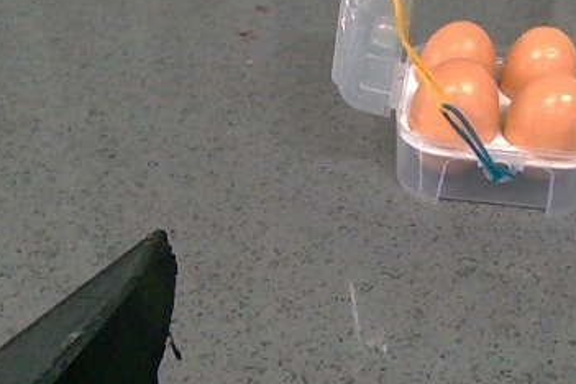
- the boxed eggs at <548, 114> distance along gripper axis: 7.0 in
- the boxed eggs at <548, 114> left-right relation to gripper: Right
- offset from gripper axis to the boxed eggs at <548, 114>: 2.6 in right and 3.0 in down
